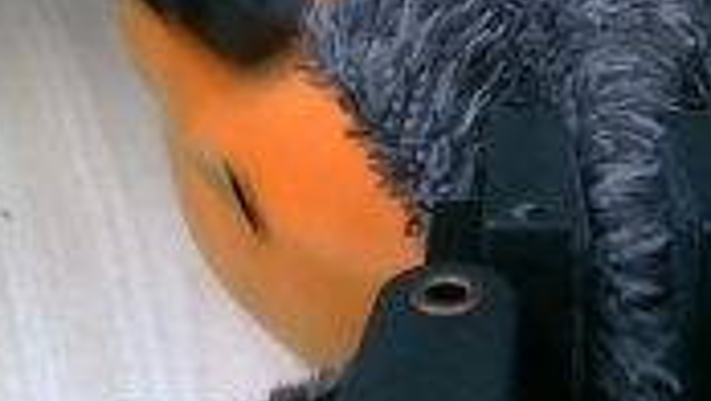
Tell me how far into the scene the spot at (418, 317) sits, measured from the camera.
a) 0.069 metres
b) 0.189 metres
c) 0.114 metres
a
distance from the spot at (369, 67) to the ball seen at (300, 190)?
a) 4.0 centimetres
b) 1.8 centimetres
b
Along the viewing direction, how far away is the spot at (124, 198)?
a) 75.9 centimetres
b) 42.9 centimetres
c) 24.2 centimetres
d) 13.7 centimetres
c
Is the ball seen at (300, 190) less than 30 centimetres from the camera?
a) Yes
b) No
a
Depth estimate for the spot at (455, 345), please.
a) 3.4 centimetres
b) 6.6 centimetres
b
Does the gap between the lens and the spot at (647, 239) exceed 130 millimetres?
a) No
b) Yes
a
